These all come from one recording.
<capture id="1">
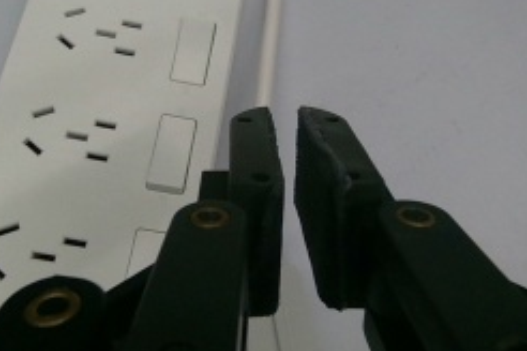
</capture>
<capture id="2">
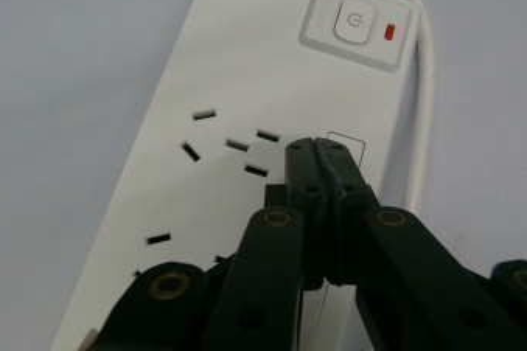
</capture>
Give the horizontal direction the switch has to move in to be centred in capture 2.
left

